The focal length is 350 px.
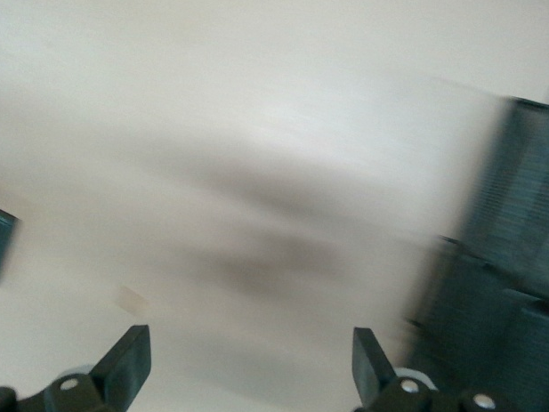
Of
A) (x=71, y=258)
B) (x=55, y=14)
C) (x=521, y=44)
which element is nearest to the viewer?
(x=521, y=44)

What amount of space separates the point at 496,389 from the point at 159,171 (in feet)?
1.035

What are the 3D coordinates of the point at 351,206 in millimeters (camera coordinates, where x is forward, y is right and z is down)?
(324, 72, 0)

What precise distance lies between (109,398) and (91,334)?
29.8 centimetres

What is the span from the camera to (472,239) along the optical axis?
11.29 inches

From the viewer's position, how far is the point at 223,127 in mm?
321

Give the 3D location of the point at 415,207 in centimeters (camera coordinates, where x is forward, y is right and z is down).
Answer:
(31.9, 13.2, 0.2)

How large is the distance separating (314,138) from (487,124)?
0.503ft

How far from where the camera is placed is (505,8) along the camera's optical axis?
0.938 ft

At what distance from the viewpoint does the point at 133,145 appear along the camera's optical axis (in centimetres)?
33.0

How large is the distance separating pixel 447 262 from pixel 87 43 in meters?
0.392

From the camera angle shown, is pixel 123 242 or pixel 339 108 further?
pixel 123 242

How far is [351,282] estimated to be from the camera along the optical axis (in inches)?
13.24

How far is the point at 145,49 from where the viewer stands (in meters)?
0.314

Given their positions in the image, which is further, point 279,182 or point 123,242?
point 123,242

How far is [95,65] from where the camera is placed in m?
0.320

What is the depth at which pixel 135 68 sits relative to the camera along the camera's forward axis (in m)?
0.318

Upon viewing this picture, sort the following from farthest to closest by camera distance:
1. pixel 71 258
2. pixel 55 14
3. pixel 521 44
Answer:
pixel 71 258
pixel 55 14
pixel 521 44

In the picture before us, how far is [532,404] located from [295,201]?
0.220 m

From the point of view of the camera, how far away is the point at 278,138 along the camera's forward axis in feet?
1.045

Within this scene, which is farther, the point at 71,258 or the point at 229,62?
the point at 71,258

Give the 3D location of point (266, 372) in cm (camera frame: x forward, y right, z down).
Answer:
(36.0, -0.8, 17.5)

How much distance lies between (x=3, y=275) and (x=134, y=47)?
0.275 meters
